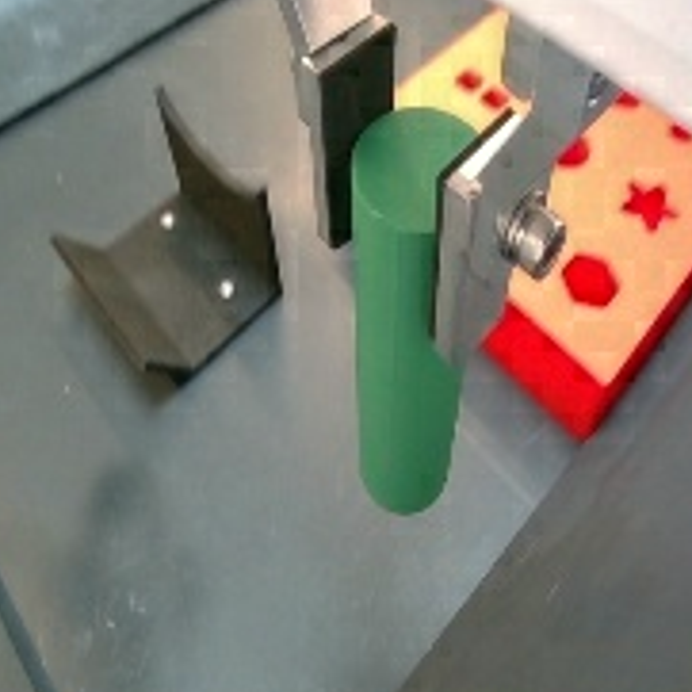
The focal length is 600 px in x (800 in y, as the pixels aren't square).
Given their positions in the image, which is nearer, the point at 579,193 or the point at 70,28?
the point at 579,193

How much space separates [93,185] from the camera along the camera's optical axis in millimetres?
508

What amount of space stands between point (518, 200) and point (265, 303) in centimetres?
33.2

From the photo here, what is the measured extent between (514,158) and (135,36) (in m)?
0.579

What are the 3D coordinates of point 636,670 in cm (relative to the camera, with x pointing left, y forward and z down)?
(-10.9, 21.2, 9.1)

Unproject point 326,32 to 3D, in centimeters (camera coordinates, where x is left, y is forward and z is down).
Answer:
(0.4, 12.8, -4.9)

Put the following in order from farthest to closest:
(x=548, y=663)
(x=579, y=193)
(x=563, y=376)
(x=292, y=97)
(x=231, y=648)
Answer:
(x=292, y=97), (x=579, y=193), (x=563, y=376), (x=231, y=648), (x=548, y=663)

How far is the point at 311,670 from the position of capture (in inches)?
12.26

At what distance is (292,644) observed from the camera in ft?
1.045

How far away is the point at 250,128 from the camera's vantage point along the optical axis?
532 mm

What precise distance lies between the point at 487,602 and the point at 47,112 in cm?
50.1

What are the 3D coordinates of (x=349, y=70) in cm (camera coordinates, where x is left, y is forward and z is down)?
(-0.1, 13.0, -4.4)

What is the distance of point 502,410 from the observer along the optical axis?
37.8 centimetres

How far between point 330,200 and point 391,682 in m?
0.228

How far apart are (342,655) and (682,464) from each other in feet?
0.617

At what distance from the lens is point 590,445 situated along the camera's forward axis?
13.57 inches

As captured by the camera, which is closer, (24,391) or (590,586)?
(590,586)

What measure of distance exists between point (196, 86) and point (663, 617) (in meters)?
0.504

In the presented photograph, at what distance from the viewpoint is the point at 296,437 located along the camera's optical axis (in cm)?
37.9

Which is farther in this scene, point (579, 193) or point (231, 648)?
point (579, 193)

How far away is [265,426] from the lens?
1.263 ft

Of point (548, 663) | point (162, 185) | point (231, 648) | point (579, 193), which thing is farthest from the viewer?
point (162, 185)

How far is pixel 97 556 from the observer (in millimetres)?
350
